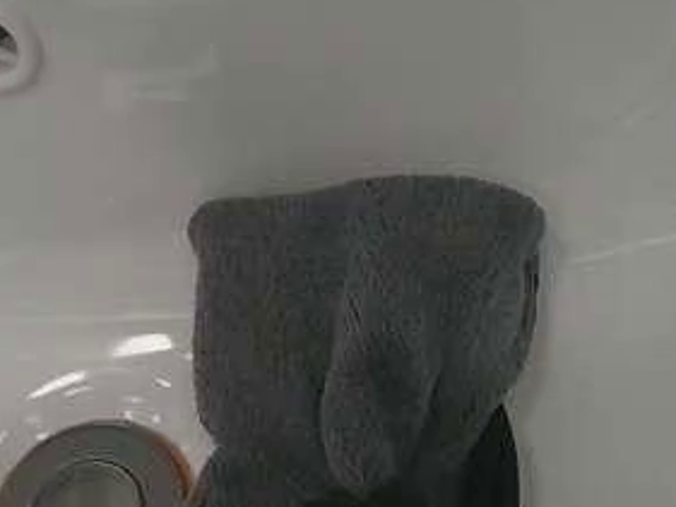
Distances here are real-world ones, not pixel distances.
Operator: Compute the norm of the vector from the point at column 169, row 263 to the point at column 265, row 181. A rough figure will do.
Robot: ~0.04 m
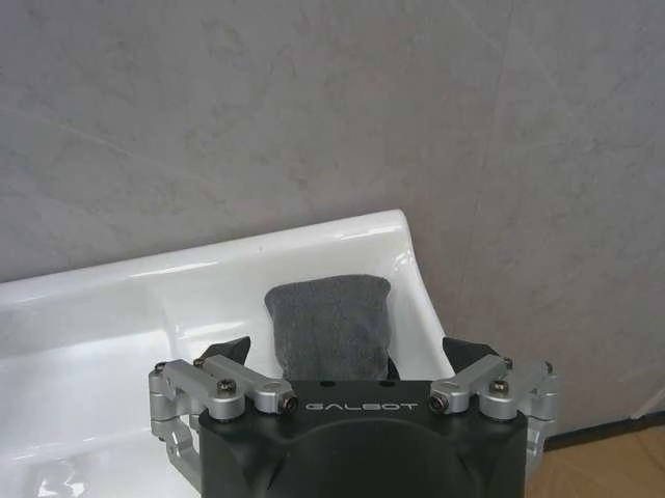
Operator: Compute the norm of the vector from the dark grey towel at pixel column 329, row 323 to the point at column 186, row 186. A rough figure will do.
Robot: ~0.15 m
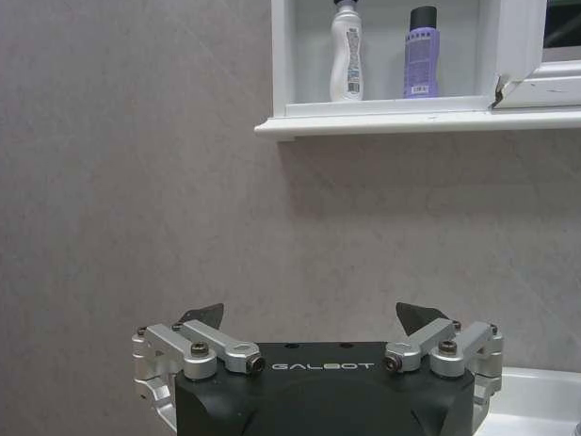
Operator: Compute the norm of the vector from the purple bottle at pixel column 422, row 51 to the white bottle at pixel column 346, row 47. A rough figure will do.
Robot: ~0.10 m
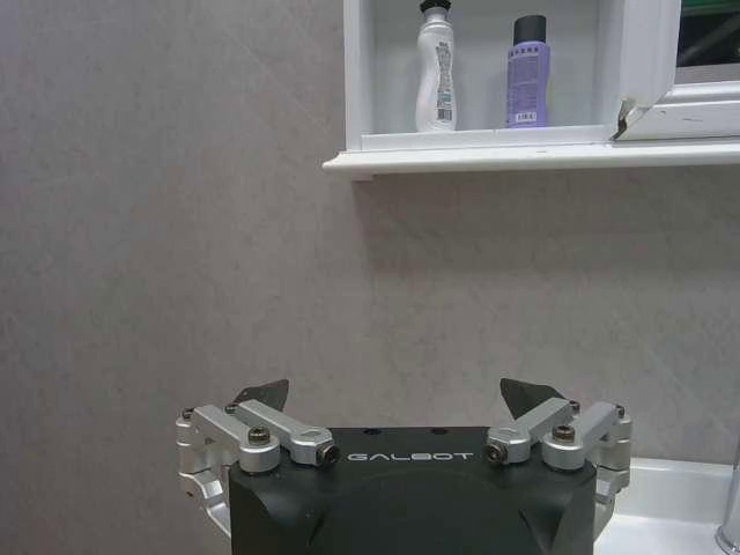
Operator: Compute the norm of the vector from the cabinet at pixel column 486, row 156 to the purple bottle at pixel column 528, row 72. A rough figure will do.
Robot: ~0.11 m
